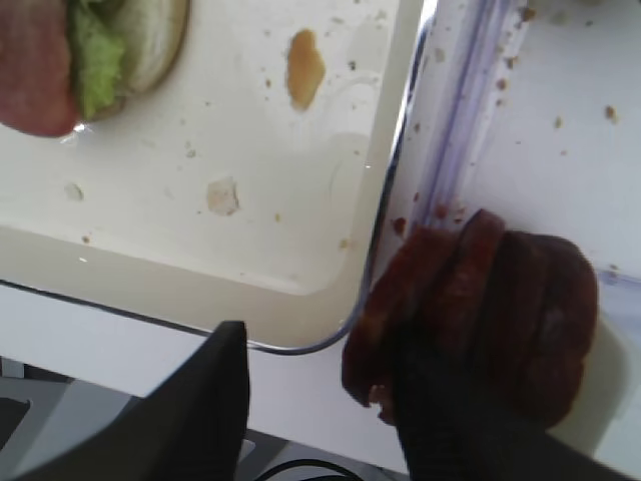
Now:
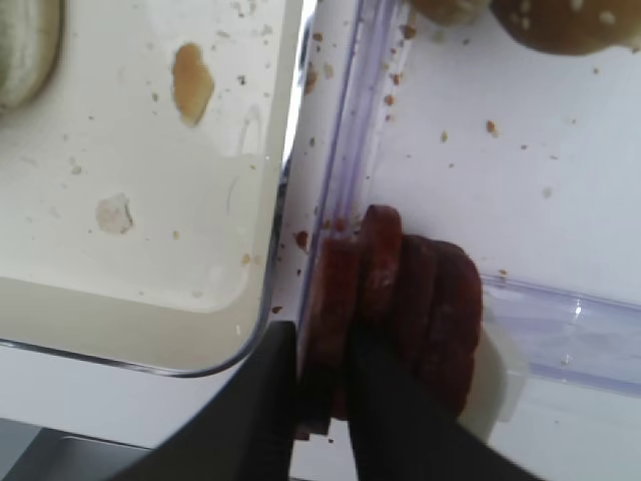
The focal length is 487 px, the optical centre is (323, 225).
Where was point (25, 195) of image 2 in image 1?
[143, 176]
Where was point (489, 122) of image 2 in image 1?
[608, 108]
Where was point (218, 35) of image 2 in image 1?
[333, 21]
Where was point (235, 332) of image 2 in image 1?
[329, 316]
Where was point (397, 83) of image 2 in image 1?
[510, 67]
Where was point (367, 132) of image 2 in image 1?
[475, 118]
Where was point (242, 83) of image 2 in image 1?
[353, 69]
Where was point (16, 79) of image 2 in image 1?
[146, 65]
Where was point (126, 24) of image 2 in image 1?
[246, 13]
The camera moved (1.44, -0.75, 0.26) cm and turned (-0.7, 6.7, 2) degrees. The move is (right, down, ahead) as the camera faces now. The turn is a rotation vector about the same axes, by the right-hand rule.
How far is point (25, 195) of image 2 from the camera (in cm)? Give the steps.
Same point in image 1: (143, 176)
Lens distortion: small
Corrected for the turn = (143, 176) rotated by (0.7, -6.7, -2) degrees = (73, 175)
Parallax in x = 73 - 25 = 48 px
Pixels from centre = 73 - 323 = -250 px
Depth = (focal length * move right - pixels from centre * move ahead) / parallax = (487 * 1.44 - (-250) * 0.26) / 48 = (701.28 - (-65)) / 48 = 766.28 / 48 = 16.0 cm
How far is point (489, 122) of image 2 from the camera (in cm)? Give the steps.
Same point in image 1: (608, 108)
Lens distortion: small
Corrected for the turn = (608, 108) rotated by (0.7, -6.7, -2) degrees = (533, 100)
Parallax in x = 533 - 489 = 44 px
Pixels from centre = 533 - 323 = 210 px
Depth = (focal length * move right - pixels from centre * move ahead) / parallax = (487 * 1.44 - 210 * 0.26) / 44 = (701.28 - 54.6) / 44 = 646.68 / 44 = 14.7 cm
